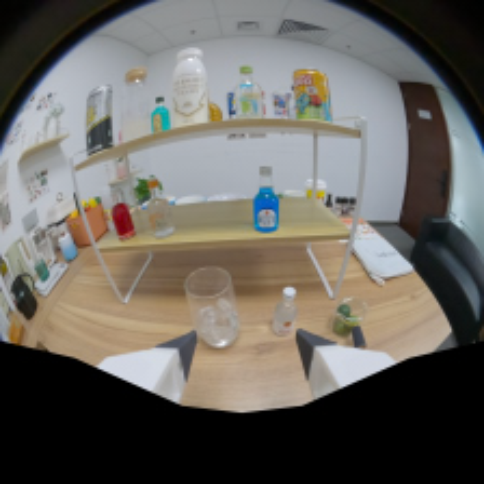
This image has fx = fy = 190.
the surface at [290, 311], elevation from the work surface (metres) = 0.067
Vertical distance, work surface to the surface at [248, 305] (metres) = 0.000
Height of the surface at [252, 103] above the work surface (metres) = 0.354
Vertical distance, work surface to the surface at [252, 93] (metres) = 0.370
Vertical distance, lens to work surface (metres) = 0.299
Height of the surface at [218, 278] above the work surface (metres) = 0.118
